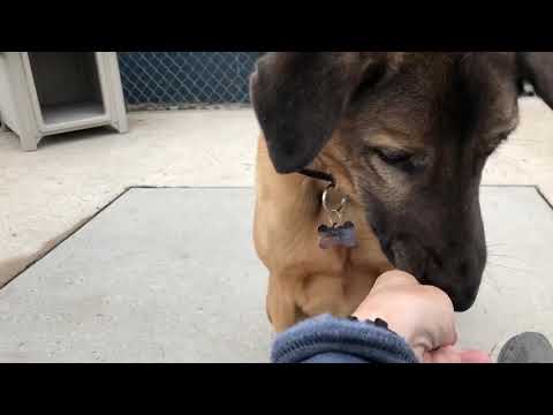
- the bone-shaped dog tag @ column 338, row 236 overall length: 1.5 in
